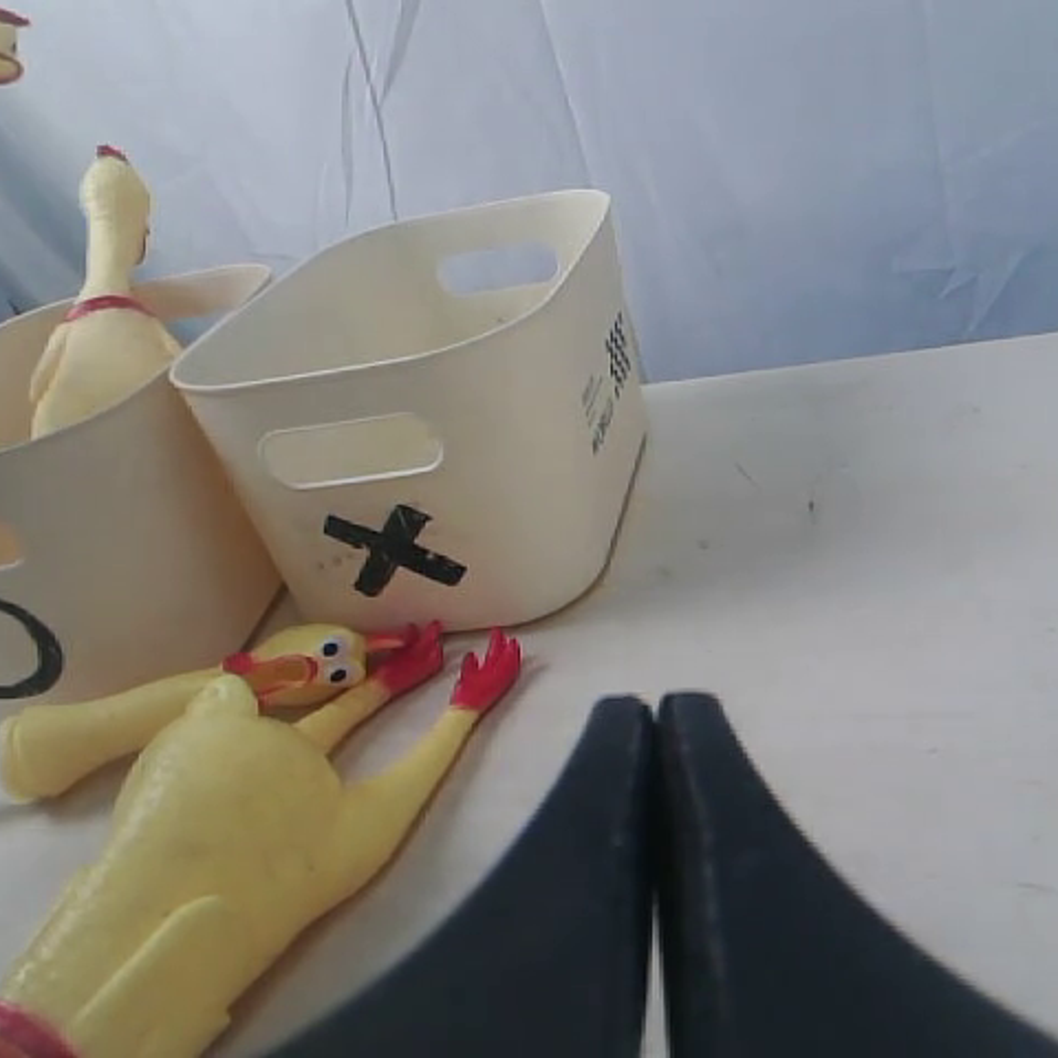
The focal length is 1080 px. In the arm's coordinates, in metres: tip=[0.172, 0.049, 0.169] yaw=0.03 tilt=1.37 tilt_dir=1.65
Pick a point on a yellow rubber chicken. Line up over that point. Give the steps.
Yellow rubber chicken: at (241, 838)
Where the gripper would land: below the picture
Offset right in the picture ≈ -0.161 m
Offset up in the picture ≈ 0.144 m
Picture right, in the arm's axes = (cos(yaw), sin(yaw)) = (cos(0.03), sin(0.03)) = (1.000, 0.030)
Picture up, in the arm's axes = (-sin(yaw), cos(yaw)) = (-0.030, 1.000)
Move = offset right × picture right + offset up × picture up = -0.161 × (1.000, 0.030) + 0.144 × (-0.030, 1.000) = (-0.165, 0.139) m
Target = tip + move = (0.172, 0.049) + (-0.165, 0.139) = (0.007, 0.188) m
Length of the move = √((-0.165)² + 0.139²) = 0.216 m
Lined up to begin with (within 0.02 m)? 0.216 ≥ 0.02, so no
